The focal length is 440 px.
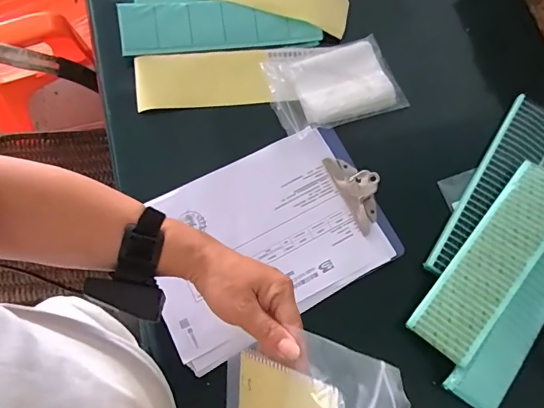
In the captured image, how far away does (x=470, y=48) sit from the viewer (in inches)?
34.54

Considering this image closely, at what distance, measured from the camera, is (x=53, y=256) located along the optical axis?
1.283 ft

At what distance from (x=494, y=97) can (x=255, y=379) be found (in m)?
0.79

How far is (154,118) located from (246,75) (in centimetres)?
14.7

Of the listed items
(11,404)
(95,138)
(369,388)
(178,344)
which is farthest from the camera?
(95,138)

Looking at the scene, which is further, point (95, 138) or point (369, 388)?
point (95, 138)

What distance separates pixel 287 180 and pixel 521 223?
1.024 ft

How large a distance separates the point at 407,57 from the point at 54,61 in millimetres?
707

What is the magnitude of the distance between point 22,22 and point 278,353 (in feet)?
2.80

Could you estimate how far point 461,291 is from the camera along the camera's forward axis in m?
0.55

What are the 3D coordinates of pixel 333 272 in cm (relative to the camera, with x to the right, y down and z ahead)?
(8.1, 9.0, 57.6)

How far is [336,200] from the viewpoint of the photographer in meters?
0.60

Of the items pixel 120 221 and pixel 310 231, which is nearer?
pixel 120 221

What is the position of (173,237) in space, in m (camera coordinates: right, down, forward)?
(-0.090, 0.031, 0.400)

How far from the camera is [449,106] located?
37.41 inches

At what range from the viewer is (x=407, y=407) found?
0.32 metres

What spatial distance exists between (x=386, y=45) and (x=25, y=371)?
0.79 meters

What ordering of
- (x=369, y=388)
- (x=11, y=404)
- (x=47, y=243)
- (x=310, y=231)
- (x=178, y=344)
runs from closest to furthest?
(x=11, y=404)
(x=369, y=388)
(x=47, y=243)
(x=178, y=344)
(x=310, y=231)

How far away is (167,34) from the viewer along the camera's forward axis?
2.098ft

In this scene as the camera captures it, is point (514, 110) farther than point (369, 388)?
Yes

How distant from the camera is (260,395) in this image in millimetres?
405

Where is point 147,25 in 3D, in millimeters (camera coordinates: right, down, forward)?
(-180, -258, 635)

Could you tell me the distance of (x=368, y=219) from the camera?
1.960ft
